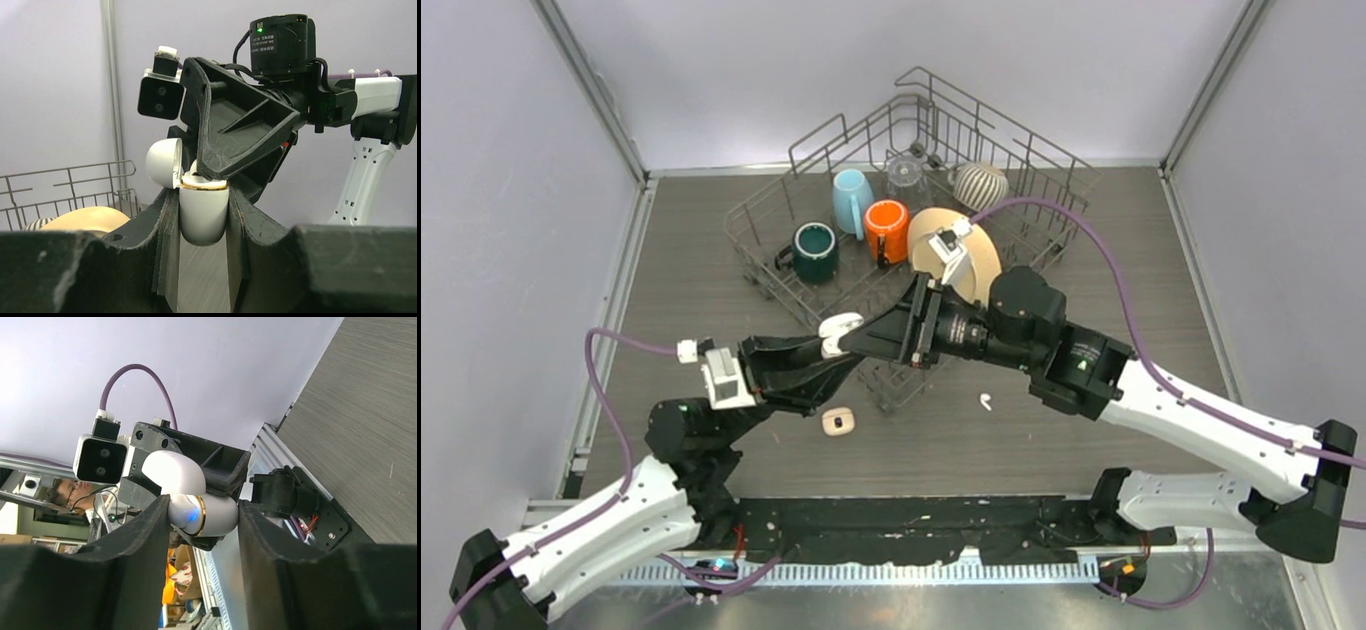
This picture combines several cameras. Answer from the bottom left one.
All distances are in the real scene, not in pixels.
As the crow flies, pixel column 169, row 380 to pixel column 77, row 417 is 25 cm.
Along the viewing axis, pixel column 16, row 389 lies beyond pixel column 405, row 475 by 19 cm.
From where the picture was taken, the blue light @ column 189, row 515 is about 12 cm away.
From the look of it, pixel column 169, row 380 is 63 cm from the camera.
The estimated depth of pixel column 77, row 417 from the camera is 64 cm.
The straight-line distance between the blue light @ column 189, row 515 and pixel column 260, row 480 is 35 cm.
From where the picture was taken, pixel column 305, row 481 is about 55 cm away.
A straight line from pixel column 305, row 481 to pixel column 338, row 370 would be 25 cm long.
